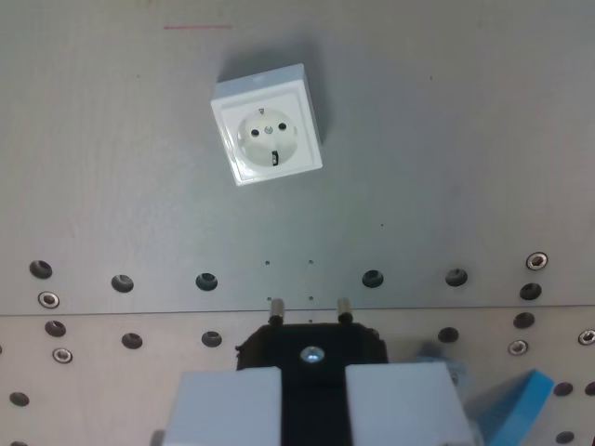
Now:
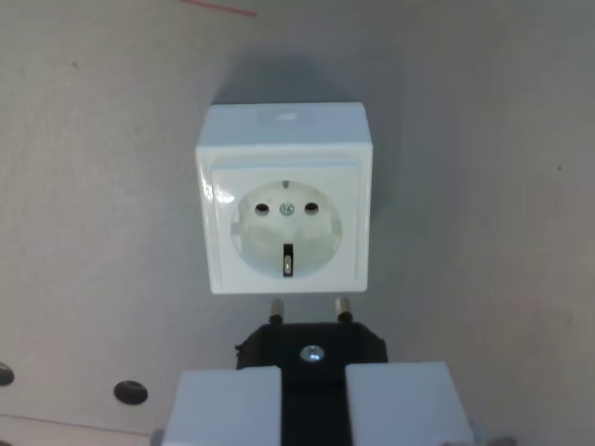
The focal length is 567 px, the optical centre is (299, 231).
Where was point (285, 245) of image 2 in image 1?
[273, 152]
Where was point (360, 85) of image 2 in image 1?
[298, 53]
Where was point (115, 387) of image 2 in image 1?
[196, 279]
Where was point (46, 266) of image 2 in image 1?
[141, 204]
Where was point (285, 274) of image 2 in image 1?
[274, 164]
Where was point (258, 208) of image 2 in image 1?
[253, 133]
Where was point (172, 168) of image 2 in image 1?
[202, 126]
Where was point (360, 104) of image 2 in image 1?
[301, 64]
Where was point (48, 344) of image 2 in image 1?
[150, 257]
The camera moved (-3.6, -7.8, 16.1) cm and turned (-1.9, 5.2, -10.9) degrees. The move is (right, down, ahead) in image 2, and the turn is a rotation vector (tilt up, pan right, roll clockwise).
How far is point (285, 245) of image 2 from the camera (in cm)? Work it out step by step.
Same point in image 1: (273, 152)
Lens distortion: small
With the camera's turn undone = (273, 152) rotated by (1.9, -5.2, 10.9) degrees = (239, 124)
Parallax in y = 124 − 245 = -121 px
Pixels from centre = 124 − 231 = -107 px
Depth = (focal length × move down − pixels from centre × move ahead) ÷ parallax = (567 × (-7.8) − (-107) × 16.1) ÷ (-121) = (-4422.6 − (-1722.7)) ÷ (-121) = -2699.9 ÷ (-121) = 22.3 cm
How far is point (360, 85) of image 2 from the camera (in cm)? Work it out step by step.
Same point in image 1: (298, 53)
Lens distortion: small
With the camera's turn undone = (298, 53) rotated by (1.9, -5.2, 10.9) degrees = (282, 30)
Parallax in x = 282 − 360 = -78 px
Pixels from centre = 282 − 299 = -17 px
Depth = (focal length × move right − pixels from centre × move ahead) ÷ parallax = (567 × (-3.6) − (-17) × 16.1) ÷ (-78) = (-2041.2 − (-273.7)) ÷ (-78) = -1767.5 ÷ (-78) = 22.7 cm
